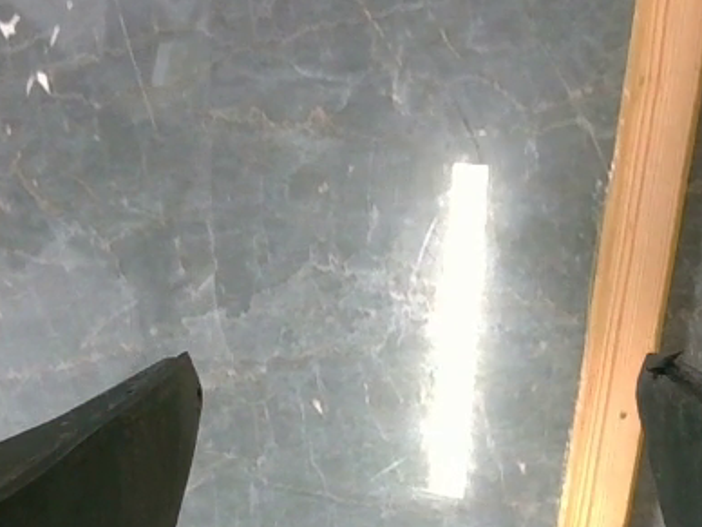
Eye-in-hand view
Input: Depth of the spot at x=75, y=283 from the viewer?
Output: about 312 mm
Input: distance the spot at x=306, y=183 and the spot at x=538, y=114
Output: about 79 mm
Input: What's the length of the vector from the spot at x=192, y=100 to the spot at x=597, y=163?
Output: about 139 mm
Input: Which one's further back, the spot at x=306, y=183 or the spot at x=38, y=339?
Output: the spot at x=38, y=339
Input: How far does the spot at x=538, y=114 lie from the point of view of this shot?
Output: about 223 mm
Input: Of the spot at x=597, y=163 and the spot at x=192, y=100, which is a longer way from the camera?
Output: the spot at x=192, y=100
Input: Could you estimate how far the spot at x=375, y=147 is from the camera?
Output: about 247 mm
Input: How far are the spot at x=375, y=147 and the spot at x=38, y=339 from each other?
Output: about 167 mm
